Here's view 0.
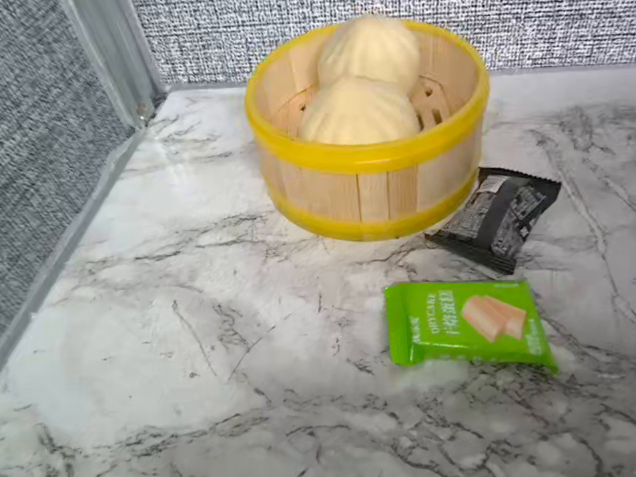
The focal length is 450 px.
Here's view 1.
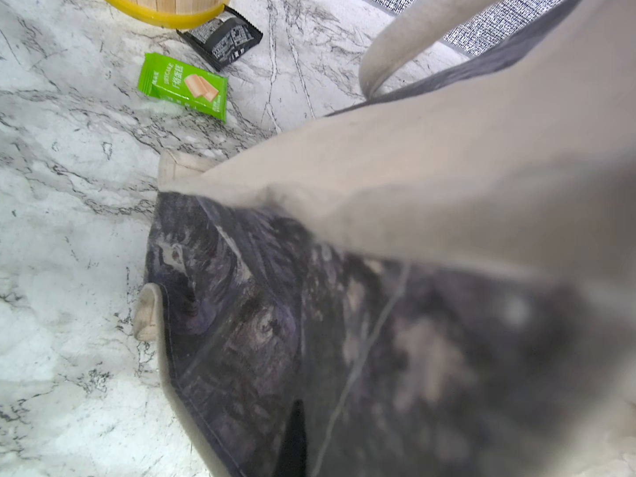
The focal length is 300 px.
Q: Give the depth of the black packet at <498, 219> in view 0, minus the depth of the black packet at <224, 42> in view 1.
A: -56 millimeters
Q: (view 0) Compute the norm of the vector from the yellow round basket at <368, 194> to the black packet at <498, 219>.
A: around 76 millimeters
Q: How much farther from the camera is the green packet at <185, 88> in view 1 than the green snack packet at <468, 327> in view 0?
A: 67 millimeters
